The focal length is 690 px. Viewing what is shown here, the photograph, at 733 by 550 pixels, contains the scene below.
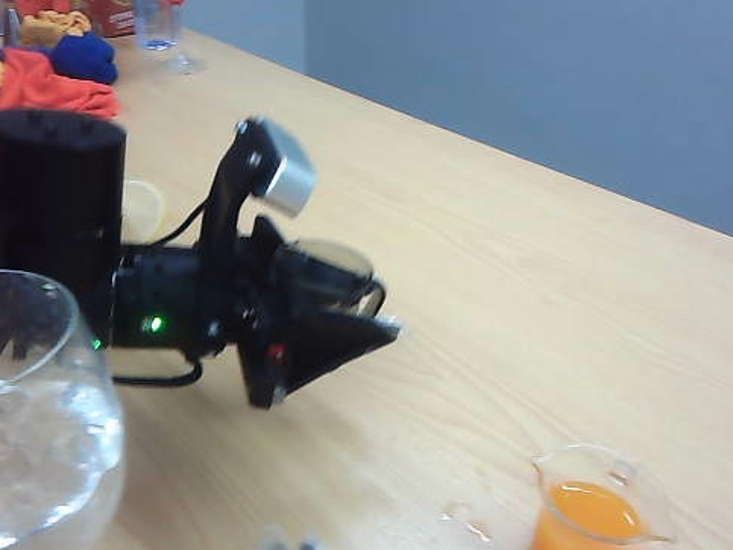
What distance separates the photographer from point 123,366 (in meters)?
0.476

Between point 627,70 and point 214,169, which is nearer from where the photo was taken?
point 214,169

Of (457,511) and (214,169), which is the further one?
(214,169)

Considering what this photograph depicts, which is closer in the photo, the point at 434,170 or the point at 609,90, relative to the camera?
the point at 434,170

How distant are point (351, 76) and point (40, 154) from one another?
6.833 ft

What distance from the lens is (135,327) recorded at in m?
0.353

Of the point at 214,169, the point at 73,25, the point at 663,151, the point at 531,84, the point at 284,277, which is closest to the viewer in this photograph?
the point at 284,277

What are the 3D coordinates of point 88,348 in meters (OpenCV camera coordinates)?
(-0.092, 0.025, 0.229)

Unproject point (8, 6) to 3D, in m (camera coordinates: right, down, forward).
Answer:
(-0.494, -0.370, 0.959)

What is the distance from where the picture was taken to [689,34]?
55.85 inches

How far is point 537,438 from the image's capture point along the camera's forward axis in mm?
442

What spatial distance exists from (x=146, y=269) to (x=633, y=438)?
12.50 inches

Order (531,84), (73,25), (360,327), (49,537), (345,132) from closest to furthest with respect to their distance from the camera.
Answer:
(49,537) → (360,327) → (345,132) → (73,25) → (531,84)

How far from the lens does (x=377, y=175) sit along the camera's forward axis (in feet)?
2.469

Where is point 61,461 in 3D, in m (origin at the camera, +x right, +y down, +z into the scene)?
(-0.098, 0.059, 0.219)

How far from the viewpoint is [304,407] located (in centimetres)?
45.7

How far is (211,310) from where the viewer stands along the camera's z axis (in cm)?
35.9

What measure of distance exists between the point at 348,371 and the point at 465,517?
13.9 cm

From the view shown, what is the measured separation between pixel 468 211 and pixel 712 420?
30.9cm

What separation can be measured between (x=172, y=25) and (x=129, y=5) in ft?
0.372

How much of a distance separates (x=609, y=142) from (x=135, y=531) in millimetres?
1508

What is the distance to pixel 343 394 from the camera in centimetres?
46.9

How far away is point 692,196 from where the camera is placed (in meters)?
1.522
